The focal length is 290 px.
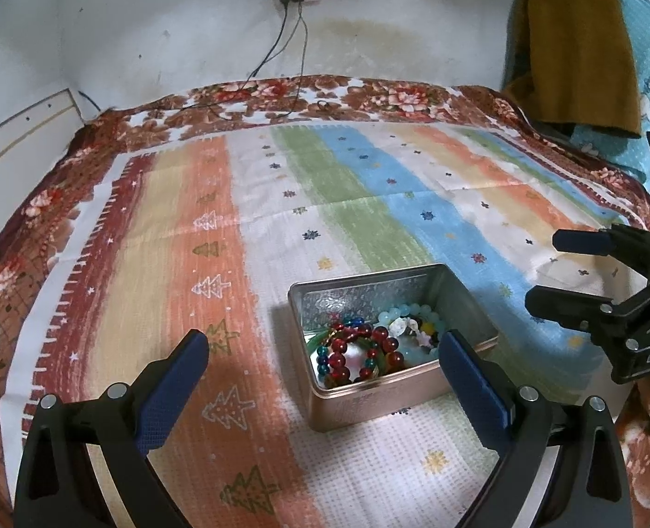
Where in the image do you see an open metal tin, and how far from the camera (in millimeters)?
(365, 405), 169 millimeters

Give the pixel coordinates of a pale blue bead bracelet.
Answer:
(407,312)

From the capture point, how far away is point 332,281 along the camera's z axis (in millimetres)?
218

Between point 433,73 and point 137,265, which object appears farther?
point 433,73

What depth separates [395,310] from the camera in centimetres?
26.1

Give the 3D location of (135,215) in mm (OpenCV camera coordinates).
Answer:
(-312, -78, 392)

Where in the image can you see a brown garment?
[583,40]

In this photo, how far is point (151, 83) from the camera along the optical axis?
806mm

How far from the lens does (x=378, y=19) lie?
0.860 meters

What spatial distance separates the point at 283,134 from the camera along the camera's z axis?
65.8 centimetres

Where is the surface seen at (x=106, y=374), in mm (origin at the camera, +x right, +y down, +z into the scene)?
(-203, 105, 193)

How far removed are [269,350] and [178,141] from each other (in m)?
0.671

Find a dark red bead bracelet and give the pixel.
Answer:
(367,341)

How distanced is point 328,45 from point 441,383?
1213mm

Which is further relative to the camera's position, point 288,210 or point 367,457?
point 288,210

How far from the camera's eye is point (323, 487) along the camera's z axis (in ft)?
0.504

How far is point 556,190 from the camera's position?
56.4 centimetres

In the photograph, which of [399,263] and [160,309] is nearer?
[160,309]

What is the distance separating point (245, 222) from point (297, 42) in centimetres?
94.7

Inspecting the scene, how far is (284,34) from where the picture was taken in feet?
2.749

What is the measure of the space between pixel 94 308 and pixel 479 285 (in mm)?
458
